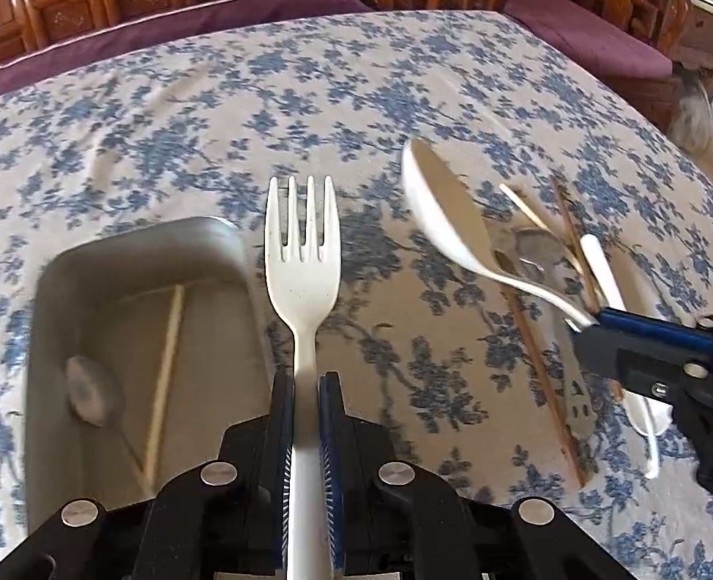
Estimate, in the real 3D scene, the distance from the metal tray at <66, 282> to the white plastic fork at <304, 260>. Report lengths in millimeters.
about 167 millimeters
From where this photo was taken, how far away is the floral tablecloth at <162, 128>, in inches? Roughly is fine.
about 15 inches
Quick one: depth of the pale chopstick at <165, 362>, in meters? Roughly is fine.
about 0.24 meters
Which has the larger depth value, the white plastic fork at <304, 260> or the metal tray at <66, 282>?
the metal tray
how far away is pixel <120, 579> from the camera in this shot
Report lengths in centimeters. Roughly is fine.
about 6 centimeters
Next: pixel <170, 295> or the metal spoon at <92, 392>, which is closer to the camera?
the metal spoon at <92, 392>
